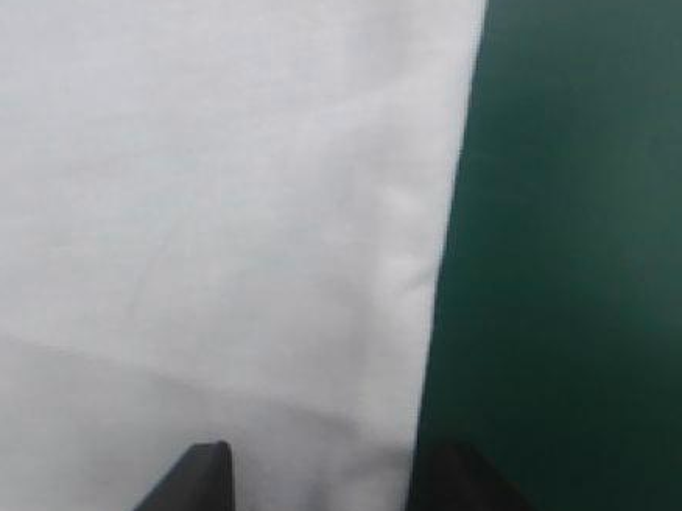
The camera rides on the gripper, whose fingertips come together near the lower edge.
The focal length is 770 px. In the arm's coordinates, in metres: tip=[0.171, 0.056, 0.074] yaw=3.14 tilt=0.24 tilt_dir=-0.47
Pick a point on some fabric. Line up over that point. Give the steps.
Fabric: at (136, 207)
Spot straight below the gripper: (328, 494)
Gap right in the image ≈ -0.031 m
Gap up in the image ≈ 0.044 m
Image right, in the arm's axes = (cos(yaw), sin(yaw)) = (cos(3.14), sin(3.14)) = (-1.000, 0.002)
Image up, in the arm's axes = (-sin(yaw), cos(yaw)) = (-0.002, -1.000)
Move = gap right × image right + gap up × image up = -0.031 × (-1.000, 0.002) + 0.044 × (-0.002, -1.000) = (0.031, -0.044) m
New position = tip + move = (0.171, 0.056) + (0.031, -0.044) = (0.202, 0.012) m
Length of the move = √(0.031² + (-0.044)²) = 0.054 m
Already lined up (within 0.02 m)? 0.054 ≥ 0.02, so no
